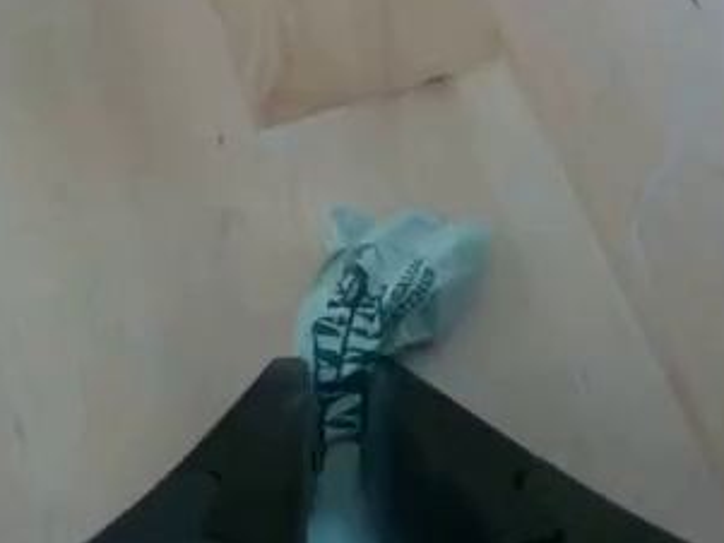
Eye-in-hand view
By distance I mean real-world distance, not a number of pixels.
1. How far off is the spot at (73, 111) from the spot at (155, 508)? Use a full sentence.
From the spot at (155, 508) to the spot at (73, 111) it is 0.086 m.
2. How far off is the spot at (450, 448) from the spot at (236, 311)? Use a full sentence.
From the spot at (236, 311) to the spot at (450, 448) it is 0.048 m.
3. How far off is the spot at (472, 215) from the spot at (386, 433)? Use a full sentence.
From the spot at (386, 433) to the spot at (472, 215) it is 0.043 m.
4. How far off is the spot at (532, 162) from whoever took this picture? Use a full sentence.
The distance between the lens and the spot at (532, 162) is 0.126 m.
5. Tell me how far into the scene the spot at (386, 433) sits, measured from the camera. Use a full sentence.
The photo places the spot at (386, 433) at a depth of 0.093 m.
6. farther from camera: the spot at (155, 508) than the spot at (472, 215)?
No.
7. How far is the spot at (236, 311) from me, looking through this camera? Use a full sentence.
The distance between the camera and the spot at (236, 311) comes out to 0.116 m.
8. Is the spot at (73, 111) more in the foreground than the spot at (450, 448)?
No.
